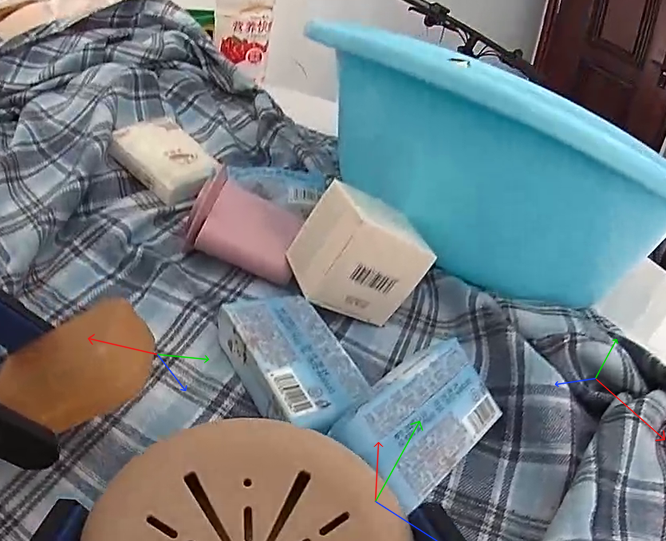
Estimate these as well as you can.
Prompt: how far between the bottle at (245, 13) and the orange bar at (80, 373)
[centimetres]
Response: ~47.8 centimeters

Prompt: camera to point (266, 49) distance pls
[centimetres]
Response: ~53.0 centimeters

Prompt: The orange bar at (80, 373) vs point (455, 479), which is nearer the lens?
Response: The orange bar at (80, 373)

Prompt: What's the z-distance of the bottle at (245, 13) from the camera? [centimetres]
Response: ~48.8 centimeters

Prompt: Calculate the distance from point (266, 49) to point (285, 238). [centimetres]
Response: ~35.1 centimeters

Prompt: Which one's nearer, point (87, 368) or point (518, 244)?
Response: Point (87, 368)

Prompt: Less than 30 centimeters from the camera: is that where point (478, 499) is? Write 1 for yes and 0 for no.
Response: 1

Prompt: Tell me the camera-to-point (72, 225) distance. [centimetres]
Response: ~28.5 centimeters

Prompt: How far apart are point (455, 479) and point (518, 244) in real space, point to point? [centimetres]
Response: ~12.7 centimeters

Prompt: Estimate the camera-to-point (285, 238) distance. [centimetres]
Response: ~27.9 centimeters

